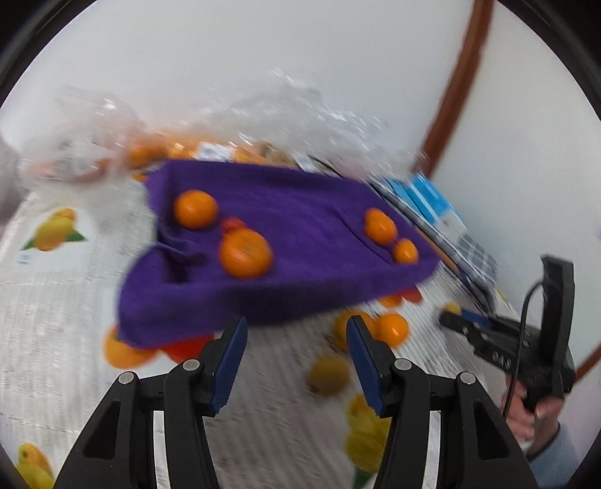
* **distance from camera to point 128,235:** 17.7 centimetres
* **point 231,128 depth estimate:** 34.3 centimetres
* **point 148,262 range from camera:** 12.3 centimetres
